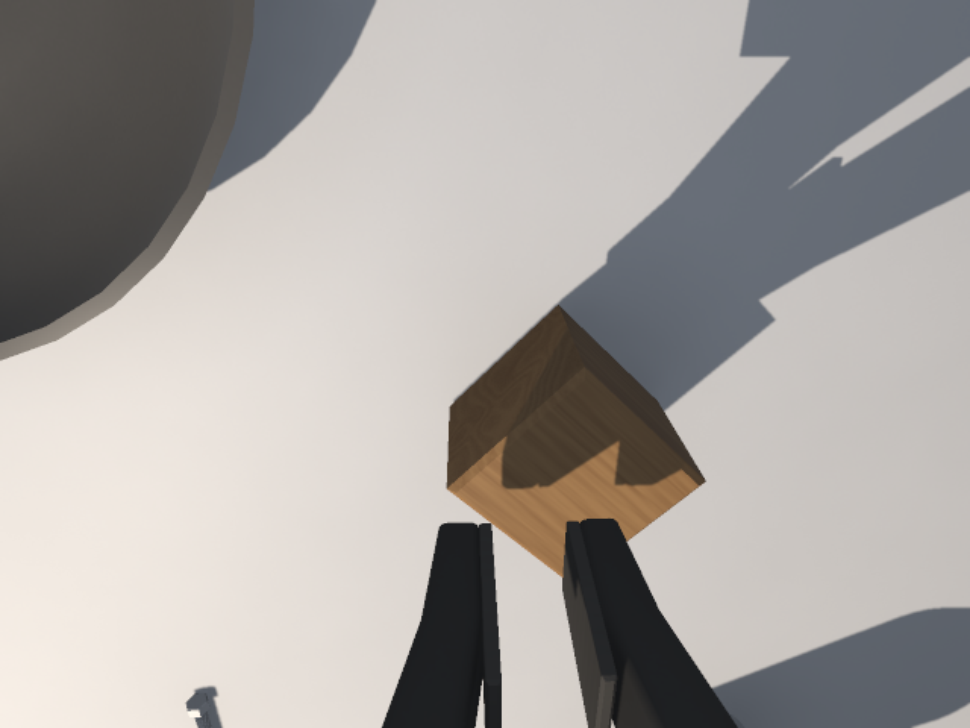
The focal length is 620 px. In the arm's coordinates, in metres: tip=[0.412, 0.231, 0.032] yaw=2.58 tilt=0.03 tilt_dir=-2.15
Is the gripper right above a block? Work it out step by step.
Block: pixel (564, 443)
Spot straight below the gripper: (519, 496)
Error right in the image ~ 0.009 m
Error up in the image ~ 0.013 m
Image right, in the arm's axes = (cos(yaw), sin(yaw)) = (cos(2.58), sin(2.58)) = (-0.846, 0.533)
Image up, in the arm's axes = (-sin(yaw), cos(yaw)) = (-0.533, -0.846)
Move = error right * image right + error up * image up = 0.009 * (-0.846, 0.533) + 0.013 * (-0.533, -0.846) = (-0.015, -0.006) m
Target = tip + move = (0.412, 0.231) + (-0.015, -0.006) = (0.397, 0.225) m
Length of the move = sqrt((-0.015)**2 + (-0.006)**2) = 0.016 m
Lined up (within 0.02 m)? 0.016 < 0.02, so yes
